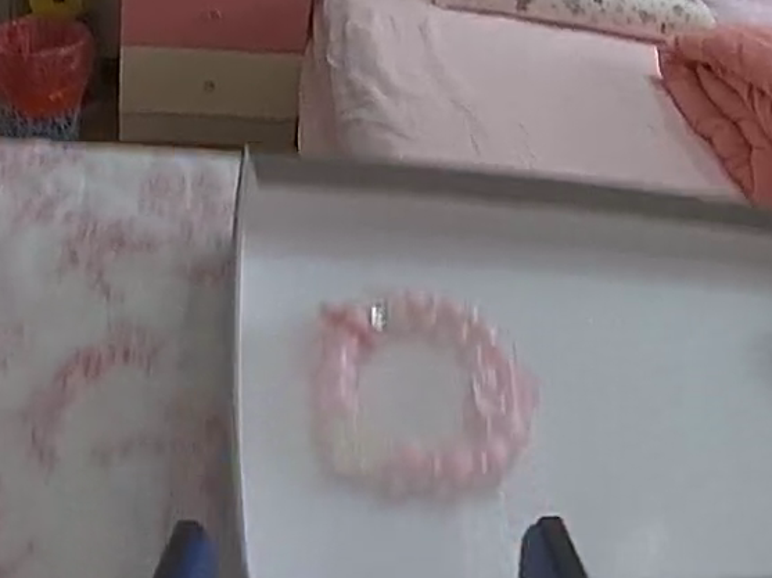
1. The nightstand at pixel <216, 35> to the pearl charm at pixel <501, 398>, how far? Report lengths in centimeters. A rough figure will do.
175cm
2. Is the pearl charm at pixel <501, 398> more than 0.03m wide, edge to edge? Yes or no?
Yes
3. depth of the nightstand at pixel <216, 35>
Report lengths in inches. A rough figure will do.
72in
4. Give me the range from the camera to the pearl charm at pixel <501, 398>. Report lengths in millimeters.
274mm
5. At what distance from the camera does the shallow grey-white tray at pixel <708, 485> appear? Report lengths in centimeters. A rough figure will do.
27cm
